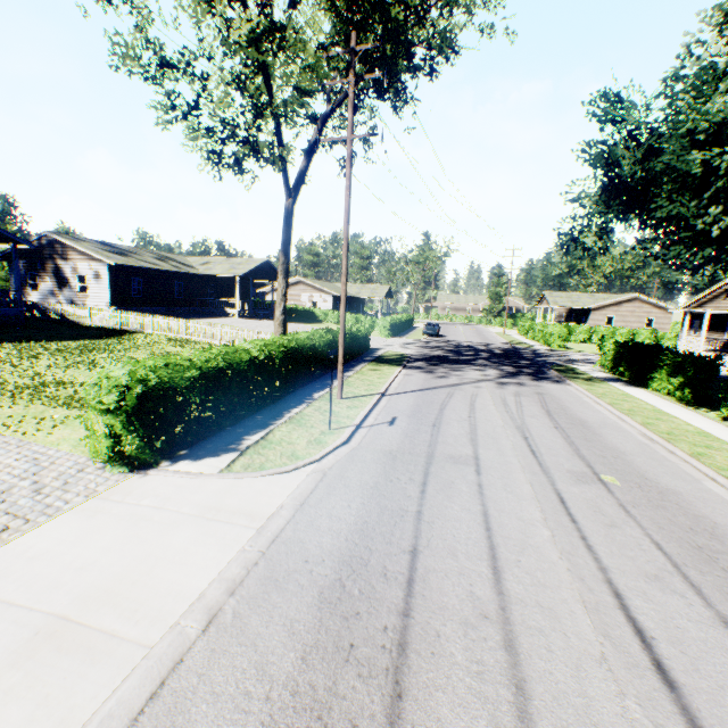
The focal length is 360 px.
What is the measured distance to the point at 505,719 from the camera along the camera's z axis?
131 inches

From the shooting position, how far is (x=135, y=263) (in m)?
29.8

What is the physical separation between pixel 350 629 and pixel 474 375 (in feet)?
56.4

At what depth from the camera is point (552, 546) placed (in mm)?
5824

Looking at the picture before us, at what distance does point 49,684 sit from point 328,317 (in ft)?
154

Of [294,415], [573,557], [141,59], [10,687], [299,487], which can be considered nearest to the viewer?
[10,687]

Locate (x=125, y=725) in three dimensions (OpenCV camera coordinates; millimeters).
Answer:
(-2055, 3114, 3139)

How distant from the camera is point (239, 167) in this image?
17500 mm

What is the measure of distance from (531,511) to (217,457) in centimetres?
661

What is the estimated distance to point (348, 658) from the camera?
3.83m

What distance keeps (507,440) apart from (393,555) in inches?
246

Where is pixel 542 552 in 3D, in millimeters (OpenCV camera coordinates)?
(2776, 2935, 5676)

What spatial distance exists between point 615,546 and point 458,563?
2749 mm

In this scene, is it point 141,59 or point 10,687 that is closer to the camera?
point 10,687

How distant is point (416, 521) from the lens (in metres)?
6.31

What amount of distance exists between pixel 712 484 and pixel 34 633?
12.4 metres

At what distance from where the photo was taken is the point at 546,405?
14.5 metres

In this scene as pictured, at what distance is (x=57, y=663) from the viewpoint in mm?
3588

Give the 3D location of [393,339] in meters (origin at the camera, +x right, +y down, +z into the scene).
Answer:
(2.99, -2.52, 37.47)

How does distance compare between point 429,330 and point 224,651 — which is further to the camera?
point 429,330

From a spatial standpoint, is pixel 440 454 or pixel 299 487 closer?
pixel 299 487

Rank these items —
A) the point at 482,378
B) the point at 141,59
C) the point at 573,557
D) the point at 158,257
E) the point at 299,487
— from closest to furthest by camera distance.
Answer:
the point at 573,557 < the point at 299,487 < the point at 141,59 < the point at 482,378 < the point at 158,257

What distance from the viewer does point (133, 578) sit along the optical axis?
470cm
